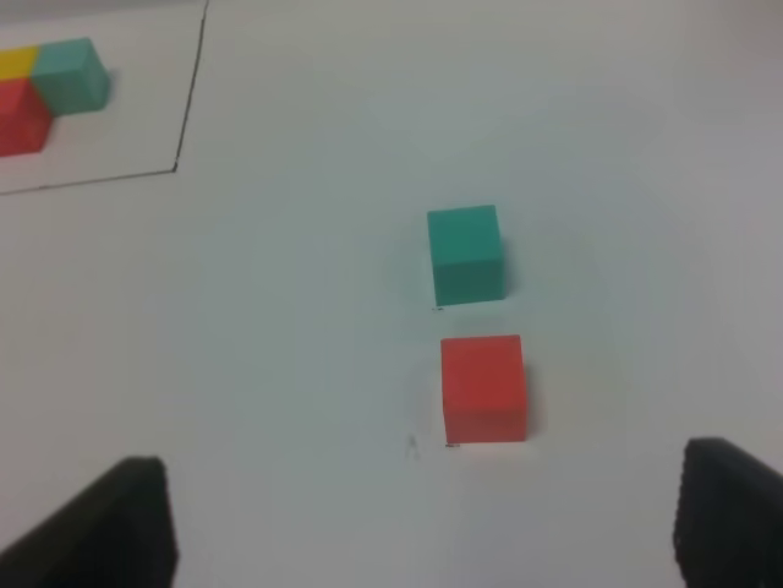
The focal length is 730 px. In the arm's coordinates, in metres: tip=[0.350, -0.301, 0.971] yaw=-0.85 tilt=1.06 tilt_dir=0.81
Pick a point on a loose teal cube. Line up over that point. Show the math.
Loose teal cube: pixel (465, 254)
Going straight down, the gripper lands: below the image
Error right in the image ≈ 0.007 m
Error up in the image ≈ 0.213 m
Image right, in the arm's axes = (cos(yaw), sin(yaw)) = (cos(-0.85), sin(-0.85)) = (0.660, -0.751)
Image up, in the arm's axes = (-sin(yaw), cos(yaw)) = (0.751, 0.660)
Move = error right * image right + error up * image up = 0.007 * (0.660, -0.751) + 0.213 * (0.751, 0.660) = (0.165, 0.135) m
New position = tip + move = (0.350, -0.301) + (0.165, 0.135) = (0.515, -0.166) m
Length of the move = sqrt(0.165^2 + 0.135^2) = 0.213 m
Lined up already (within 0.02 m)? 0.213 >= 0.02, so no
